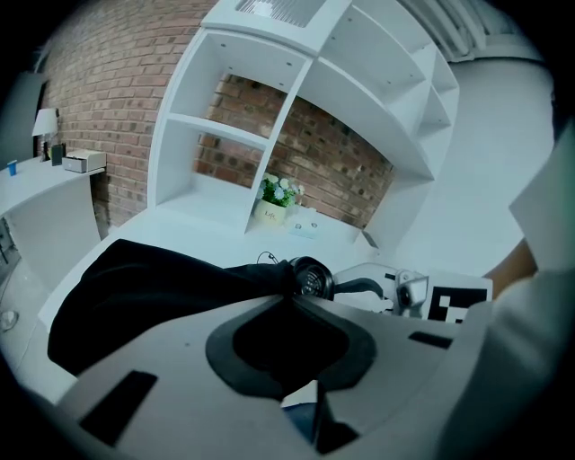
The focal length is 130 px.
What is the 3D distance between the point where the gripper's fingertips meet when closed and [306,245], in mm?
387

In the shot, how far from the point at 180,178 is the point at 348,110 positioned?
2.099ft

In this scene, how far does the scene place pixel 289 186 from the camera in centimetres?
47.1

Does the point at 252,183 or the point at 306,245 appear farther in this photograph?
the point at 252,183

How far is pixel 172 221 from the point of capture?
0.287 meters

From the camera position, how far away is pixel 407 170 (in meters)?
0.562

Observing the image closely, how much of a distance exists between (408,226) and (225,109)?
3.266ft

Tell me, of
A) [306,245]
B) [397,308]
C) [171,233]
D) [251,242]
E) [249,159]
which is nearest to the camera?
[397,308]

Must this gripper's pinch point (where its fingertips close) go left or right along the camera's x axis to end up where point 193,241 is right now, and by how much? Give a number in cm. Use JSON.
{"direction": "left", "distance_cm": 22.3}

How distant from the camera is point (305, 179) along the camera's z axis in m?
0.646

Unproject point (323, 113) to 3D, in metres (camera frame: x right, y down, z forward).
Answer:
(0.168, -0.532, 0.501)

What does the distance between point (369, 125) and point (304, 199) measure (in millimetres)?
446

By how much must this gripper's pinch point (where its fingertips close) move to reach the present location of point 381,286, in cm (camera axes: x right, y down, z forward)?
(10.3, 1.4, 2.5)

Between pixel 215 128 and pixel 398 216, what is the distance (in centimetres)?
85.1

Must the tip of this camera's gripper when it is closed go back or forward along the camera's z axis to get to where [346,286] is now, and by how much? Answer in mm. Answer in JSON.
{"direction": "forward", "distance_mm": 53}

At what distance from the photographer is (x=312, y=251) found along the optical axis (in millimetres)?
475

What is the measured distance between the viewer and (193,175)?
18.33 inches

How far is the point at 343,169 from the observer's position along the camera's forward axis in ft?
2.146

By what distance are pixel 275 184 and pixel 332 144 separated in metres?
0.388

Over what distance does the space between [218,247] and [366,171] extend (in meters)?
0.813

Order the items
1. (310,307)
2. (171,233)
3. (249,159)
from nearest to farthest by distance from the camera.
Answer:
(310,307) → (171,233) → (249,159)

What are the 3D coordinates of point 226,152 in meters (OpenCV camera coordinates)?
(-0.264, -0.337, 0.519)

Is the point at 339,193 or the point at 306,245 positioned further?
the point at 339,193

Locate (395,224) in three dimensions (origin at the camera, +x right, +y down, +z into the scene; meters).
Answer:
(0.578, -0.026, 0.610)

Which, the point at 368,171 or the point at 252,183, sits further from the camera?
the point at 368,171

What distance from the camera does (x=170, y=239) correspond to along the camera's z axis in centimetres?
24.3

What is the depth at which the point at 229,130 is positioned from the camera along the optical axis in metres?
0.249
